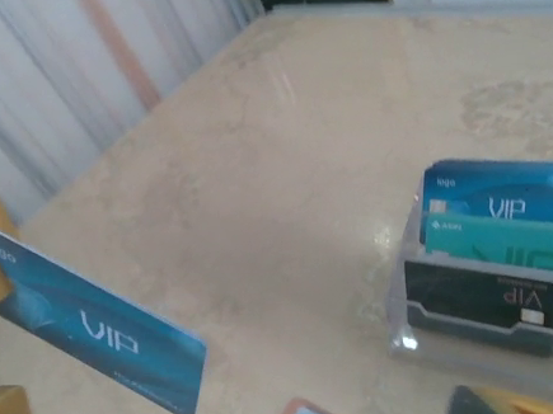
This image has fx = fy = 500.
Question: If the gripper and the teal credit card at (547, 245) were listed in the camera's left-to-right order, would the teal credit card at (547, 245) come last?
Answer: yes

Question: Suppose the robot wants the teal credit card at (547, 245) dead centre in its view. Should it rotate the camera right or left?
Answer: right

Question: If this photo were rotated 90 degrees counterclockwise, would the card holder at (501, 324) end up nearer the bottom or top?
Answer: top

Question: Which vertical edge of the frame is not the closest one to the card holder at (501, 324), left or right?
Answer: left

